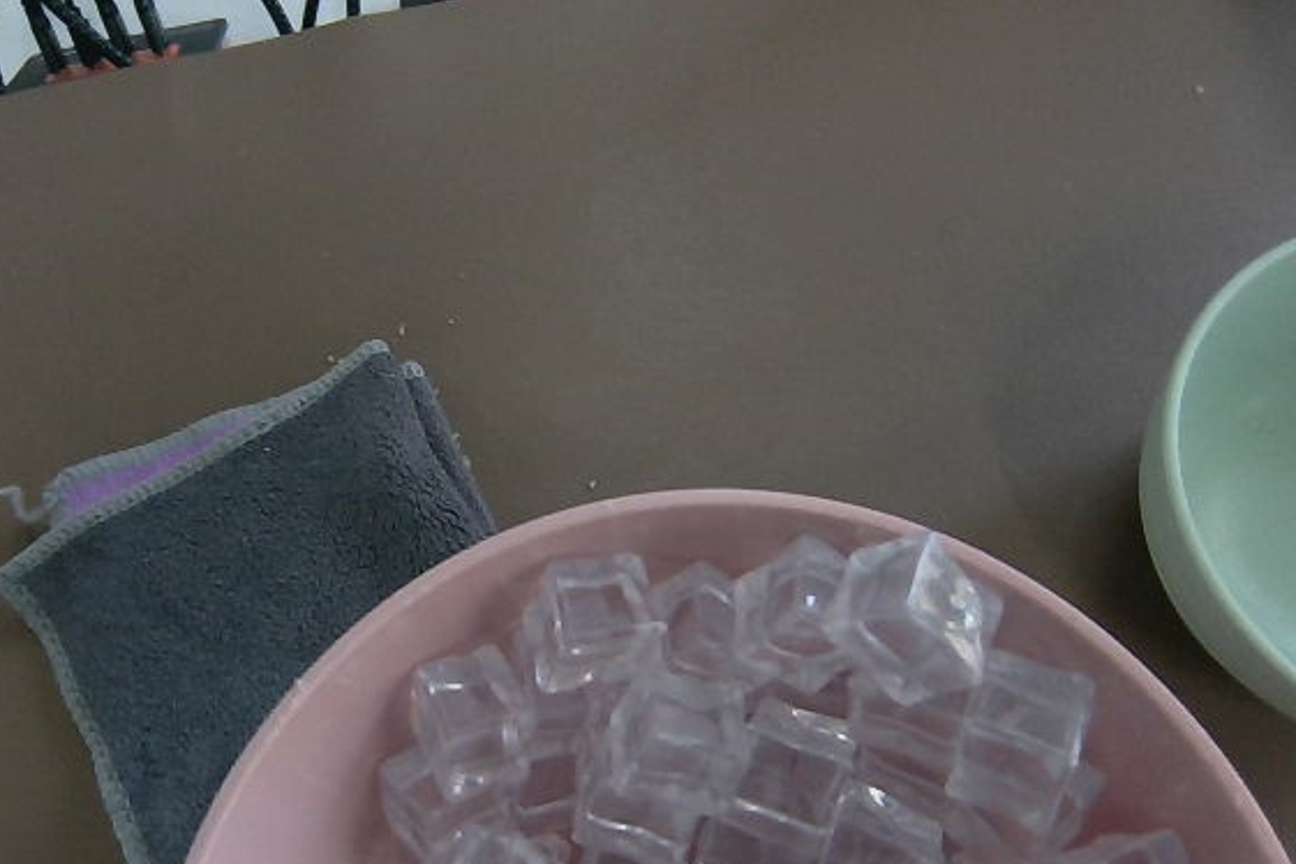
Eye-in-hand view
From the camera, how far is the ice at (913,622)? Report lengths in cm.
20.7 cm

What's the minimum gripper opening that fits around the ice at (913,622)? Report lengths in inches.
1.3 in

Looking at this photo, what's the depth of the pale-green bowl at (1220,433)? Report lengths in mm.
280 mm

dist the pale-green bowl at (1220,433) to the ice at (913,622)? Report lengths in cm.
13.5 cm

